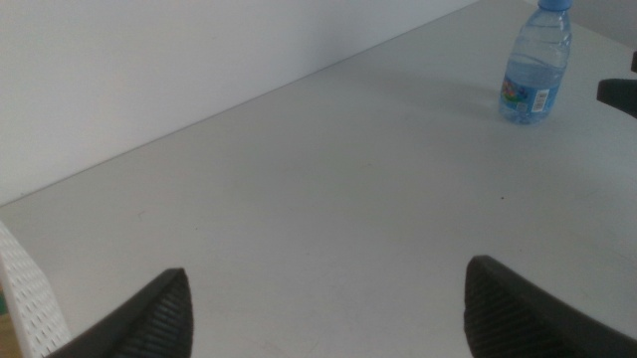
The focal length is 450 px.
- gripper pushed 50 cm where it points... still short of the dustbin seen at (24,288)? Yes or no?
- No.
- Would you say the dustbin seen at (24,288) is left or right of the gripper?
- Left.
